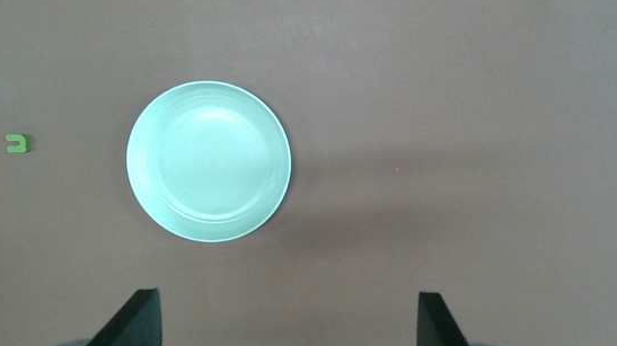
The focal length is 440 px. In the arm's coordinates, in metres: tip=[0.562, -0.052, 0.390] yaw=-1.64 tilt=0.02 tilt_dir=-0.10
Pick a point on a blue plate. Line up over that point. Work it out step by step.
Blue plate: at (208, 151)
Going straight down, the gripper lands at: (310, 160)
Gap right in the image ≈ -0.127 m
Gap up in the image ≈ 0.014 m
Image right, in the arm's axes = (cos(yaw), sin(yaw)) = (cos(-1.64), sin(-1.64)) = (-0.069, -0.998)
Image up, in the arm's axes = (-sin(yaw), cos(yaw)) = (0.998, -0.069)
Move = gap right · image right + gap up · image up = -0.127 · (-0.069, -0.998) + 0.014 · (0.998, -0.069) = (0.023, 0.126) m
New position = tip + move = (0.562, -0.052) + (0.023, 0.126) = (0.585, 0.074) m
Length of the move = √(0.023² + 0.126²) = 0.128 m
Lined up already (within 0.02 m)? 0.128 ≥ 0.02, so no
